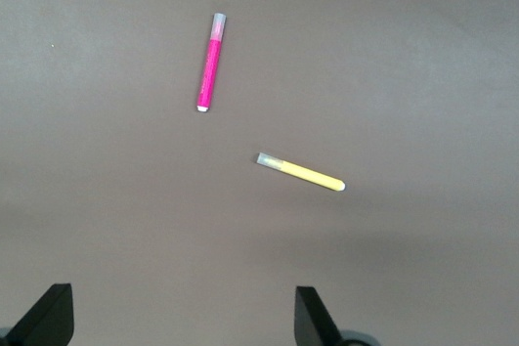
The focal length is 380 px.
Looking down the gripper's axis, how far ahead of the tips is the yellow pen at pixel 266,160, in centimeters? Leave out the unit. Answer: 38.3
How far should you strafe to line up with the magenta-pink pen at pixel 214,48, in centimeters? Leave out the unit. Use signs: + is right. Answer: 1.6
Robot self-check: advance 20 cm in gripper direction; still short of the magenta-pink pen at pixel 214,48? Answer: yes
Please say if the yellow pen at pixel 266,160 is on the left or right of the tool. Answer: right
